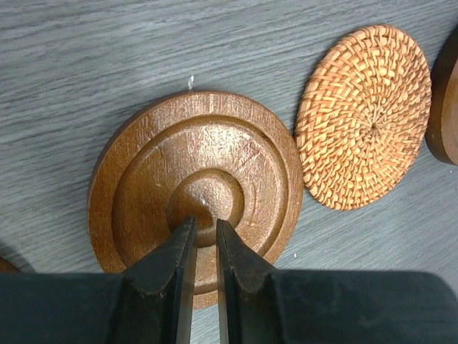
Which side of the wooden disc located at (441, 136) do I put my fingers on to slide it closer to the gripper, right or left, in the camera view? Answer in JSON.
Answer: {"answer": "right"}
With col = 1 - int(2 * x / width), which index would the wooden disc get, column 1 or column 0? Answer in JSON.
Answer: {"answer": "column 0"}
